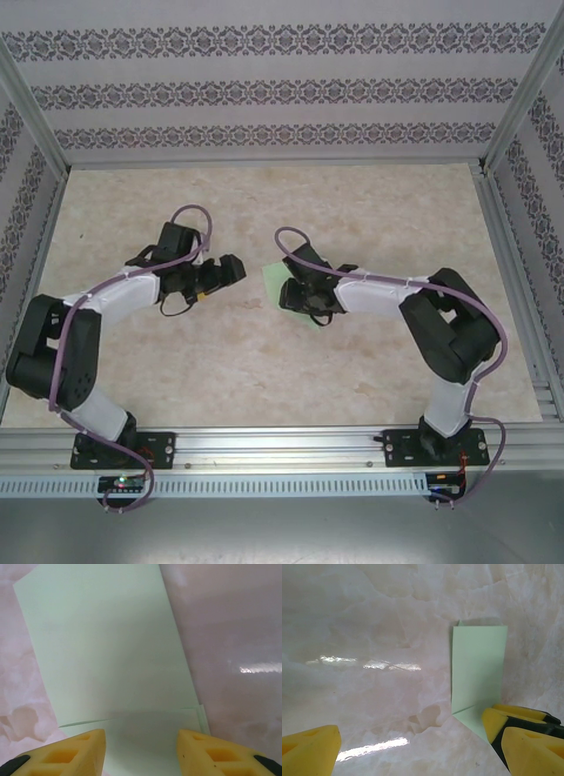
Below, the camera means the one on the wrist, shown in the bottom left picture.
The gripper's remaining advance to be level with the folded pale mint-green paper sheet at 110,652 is 0.025m.
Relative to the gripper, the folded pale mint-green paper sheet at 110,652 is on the left.
